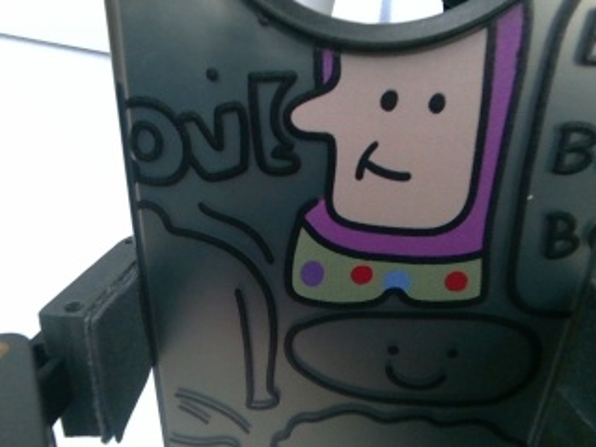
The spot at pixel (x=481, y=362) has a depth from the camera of 7 centimetres.
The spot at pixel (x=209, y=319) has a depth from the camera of 7 centimetres.
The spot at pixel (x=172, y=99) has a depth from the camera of 6 centimetres.
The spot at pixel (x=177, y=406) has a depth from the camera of 8 centimetres.
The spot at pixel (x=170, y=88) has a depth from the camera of 6 centimetres.
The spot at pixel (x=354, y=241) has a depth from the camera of 6 centimetres.
